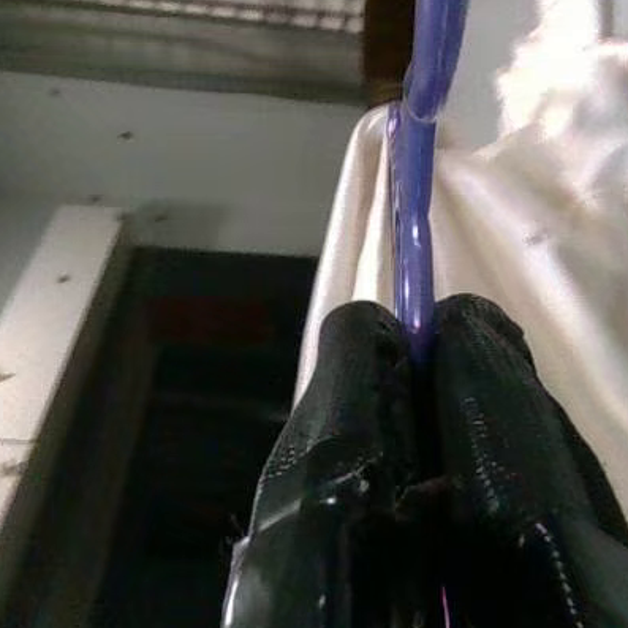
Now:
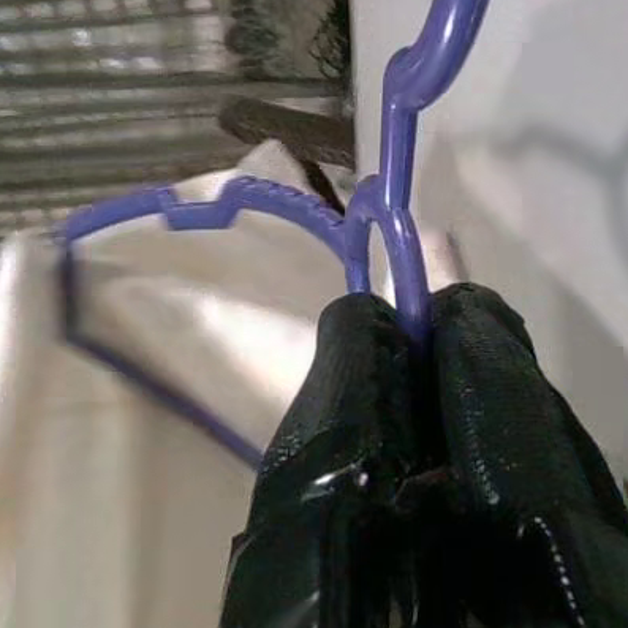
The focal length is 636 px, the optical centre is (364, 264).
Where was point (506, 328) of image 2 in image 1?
on the gripper
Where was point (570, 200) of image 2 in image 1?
out of view
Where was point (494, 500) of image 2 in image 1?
on the gripper
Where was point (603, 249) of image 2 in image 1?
out of view
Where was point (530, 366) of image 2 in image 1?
on the gripper
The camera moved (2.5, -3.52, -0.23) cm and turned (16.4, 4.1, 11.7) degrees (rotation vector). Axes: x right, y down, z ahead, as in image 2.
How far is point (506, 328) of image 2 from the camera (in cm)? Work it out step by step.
Same point in image 1: it moves with the camera, so can't triangulate
Depth ≈ 8.4 cm
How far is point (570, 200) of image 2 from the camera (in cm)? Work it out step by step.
Same point in image 1: out of view, so can't triangulate
Depth ≈ 19.7 cm
